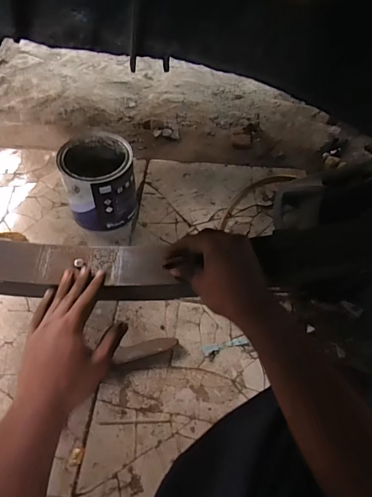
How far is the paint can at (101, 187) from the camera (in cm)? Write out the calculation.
Opposite edges: (96, 132), (96, 231)
Physical size: about 21.8 cm
Apparent size = 231 - 132 = 99 px
Focal length: about 390 px
Depth = focal length * physical size / apparent size = 390 * 21.8 / 99 = 85.9 cm
